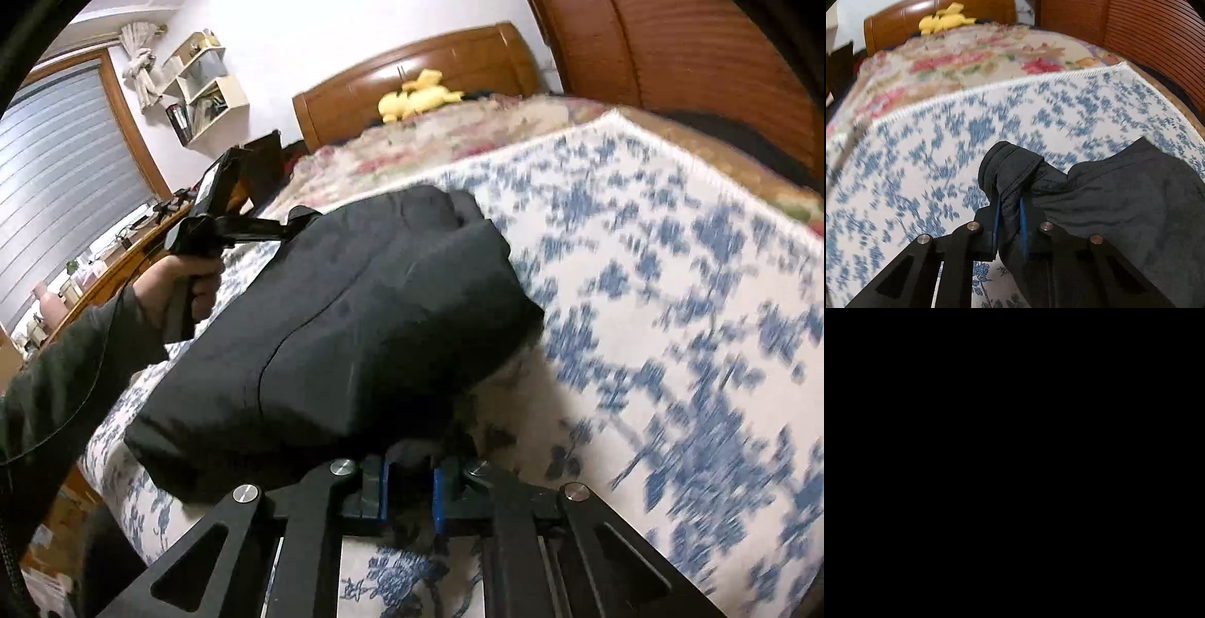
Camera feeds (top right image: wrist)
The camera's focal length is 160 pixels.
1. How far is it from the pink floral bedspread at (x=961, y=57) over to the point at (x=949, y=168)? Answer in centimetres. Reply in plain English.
The pink floral bedspread at (x=961, y=57) and the point at (x=949, y=168) are 55.6 cm apart.
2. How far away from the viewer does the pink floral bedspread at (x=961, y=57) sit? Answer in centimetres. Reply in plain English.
The pink floral bedspread at (x=961, y=57) has a depth from the camera of 56.0 cm.
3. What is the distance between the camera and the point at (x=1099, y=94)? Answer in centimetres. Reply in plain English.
The point at (x=1099, y=94) has a depth from the camera of 34.7 cm.
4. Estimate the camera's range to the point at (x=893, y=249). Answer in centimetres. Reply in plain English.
In this image, the depth of the point at (x=893, y=249) is roughly 13.1 cm.
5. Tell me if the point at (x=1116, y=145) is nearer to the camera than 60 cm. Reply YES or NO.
YES
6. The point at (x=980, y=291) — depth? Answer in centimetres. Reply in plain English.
Looking through the camera, the point at (x=980, y=291) is about 11.7 cm away.
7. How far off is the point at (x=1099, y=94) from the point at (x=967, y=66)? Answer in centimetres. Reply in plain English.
Straight-line distance, the point at (x=967, y=66) to the point at (x=1099, y=94): 41.2 cm.
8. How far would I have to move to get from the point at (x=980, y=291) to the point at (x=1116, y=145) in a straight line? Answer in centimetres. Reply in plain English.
The 3D distance between the point at (x=980, y=291) and the point at (x=1116, y=145) comes to 29.0 cm.
